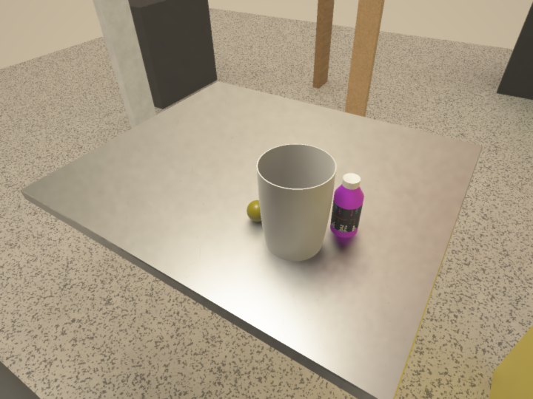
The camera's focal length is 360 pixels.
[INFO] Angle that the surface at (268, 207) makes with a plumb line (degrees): 2
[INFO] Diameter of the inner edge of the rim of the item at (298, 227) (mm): 123
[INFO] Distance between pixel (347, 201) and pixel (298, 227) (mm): 112
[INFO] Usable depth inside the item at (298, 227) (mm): 169
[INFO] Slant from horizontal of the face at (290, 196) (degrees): 90
